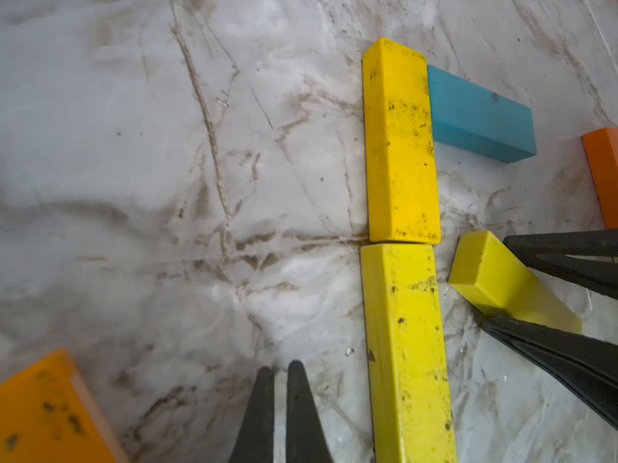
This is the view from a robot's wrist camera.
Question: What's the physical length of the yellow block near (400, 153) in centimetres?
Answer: 9 cm.

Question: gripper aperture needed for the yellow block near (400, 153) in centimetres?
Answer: 3 cm.

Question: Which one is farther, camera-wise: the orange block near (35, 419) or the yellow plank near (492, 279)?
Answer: The yellow plank.

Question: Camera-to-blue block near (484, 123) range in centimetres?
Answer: 15 cm.

